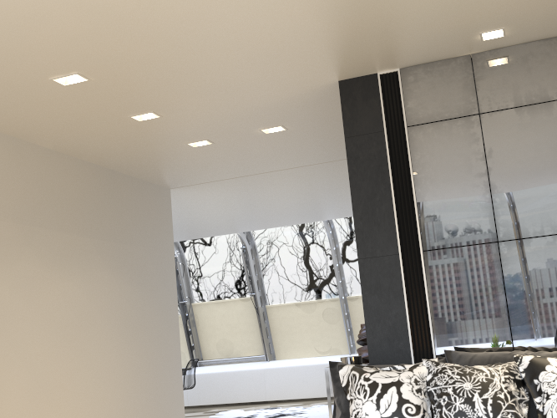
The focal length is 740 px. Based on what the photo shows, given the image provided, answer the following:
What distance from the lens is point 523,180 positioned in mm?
4858

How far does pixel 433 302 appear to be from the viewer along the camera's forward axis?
4.95 meters

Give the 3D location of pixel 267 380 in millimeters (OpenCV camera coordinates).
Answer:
(-193, 3050, 13198)

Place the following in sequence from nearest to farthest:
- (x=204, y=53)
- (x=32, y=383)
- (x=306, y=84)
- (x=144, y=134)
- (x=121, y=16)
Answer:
(x=121, y=16) → (x=204, y=53) → (x=306, y=84) → (x=32, y=383) → (x=144, y=134)

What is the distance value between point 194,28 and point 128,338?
12.7 feet

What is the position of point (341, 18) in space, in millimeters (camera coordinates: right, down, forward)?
(368, -1115, 4332)

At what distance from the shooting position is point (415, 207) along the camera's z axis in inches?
200

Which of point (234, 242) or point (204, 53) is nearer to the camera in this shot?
point (204, 53)

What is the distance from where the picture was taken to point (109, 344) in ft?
22.7

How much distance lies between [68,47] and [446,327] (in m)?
2.97

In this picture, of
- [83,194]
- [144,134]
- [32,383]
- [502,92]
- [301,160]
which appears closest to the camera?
[502,92]

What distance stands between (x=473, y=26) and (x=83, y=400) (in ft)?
14.5

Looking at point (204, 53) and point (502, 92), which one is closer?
point (204, 53)

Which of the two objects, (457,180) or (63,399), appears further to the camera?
(63,399)

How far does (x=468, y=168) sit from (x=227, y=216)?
20.0ft

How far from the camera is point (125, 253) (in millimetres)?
7402

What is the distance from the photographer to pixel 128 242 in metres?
7.48

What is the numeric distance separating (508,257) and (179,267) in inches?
378

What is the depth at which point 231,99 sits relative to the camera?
5580mm

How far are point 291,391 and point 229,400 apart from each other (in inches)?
47.6

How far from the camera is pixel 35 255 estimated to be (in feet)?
19.9

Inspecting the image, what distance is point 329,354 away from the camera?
1340 centimetres

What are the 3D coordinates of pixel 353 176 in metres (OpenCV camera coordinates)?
(0.53, -0.23, 5.25)
